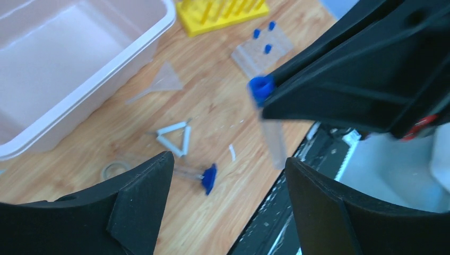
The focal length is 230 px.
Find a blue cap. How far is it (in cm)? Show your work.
Location: (261, 84)
Edge pixels: (252, 94), (274, 85)
Apparent size = sqrt((274 - 252)**2 + (94 - 85)**2) = 24 px
Real size ~ 1.4 cm
Distance = focal length * real size / apparent size = 230 * 1.4 / 24 = 13.4 cm
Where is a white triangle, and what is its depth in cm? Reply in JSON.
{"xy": [166, 82], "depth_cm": 43.7}
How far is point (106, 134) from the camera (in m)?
0.39
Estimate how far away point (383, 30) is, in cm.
10.6
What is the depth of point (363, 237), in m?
0.06
